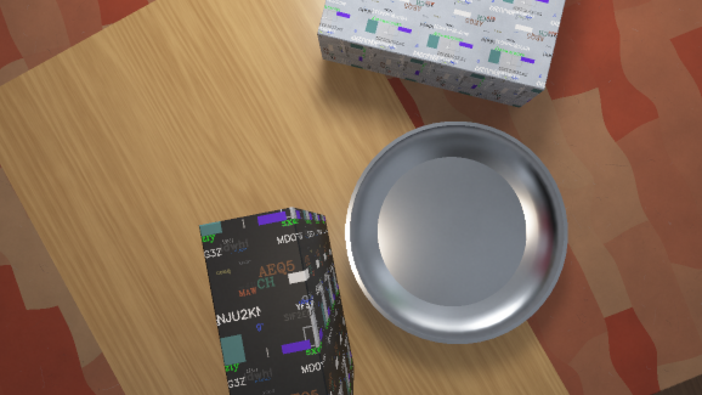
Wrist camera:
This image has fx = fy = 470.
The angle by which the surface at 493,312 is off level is 26°.
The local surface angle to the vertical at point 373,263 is 68°.
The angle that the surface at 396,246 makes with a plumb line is 90°.
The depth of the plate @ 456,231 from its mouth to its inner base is 0.023 m.
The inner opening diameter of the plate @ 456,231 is 0.209 m.
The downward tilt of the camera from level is 87°.
